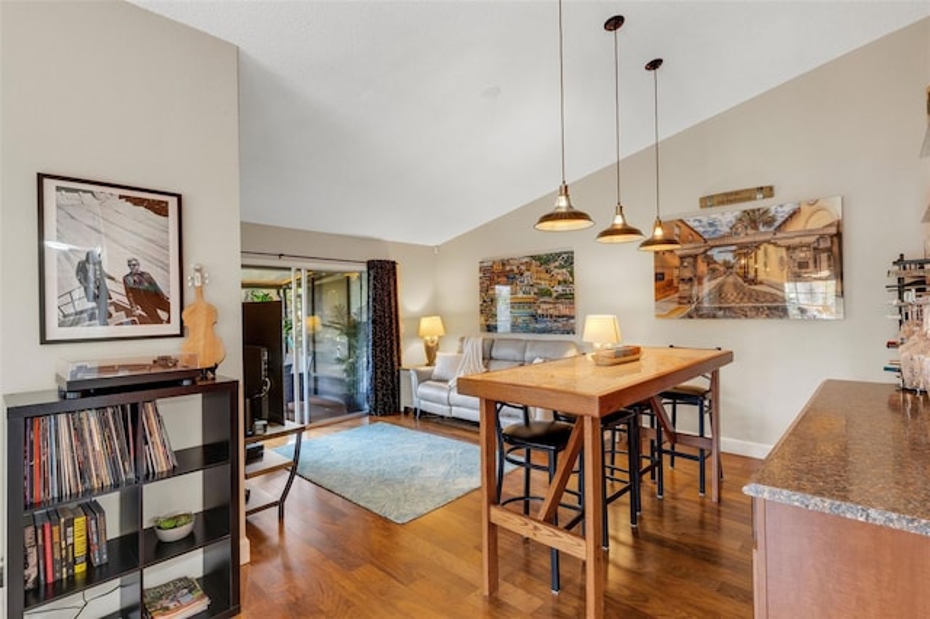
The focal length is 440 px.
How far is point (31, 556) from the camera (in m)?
1.656
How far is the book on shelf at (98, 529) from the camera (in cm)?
182.5
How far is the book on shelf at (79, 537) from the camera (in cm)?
177.3
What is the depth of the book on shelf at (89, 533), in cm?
180.9
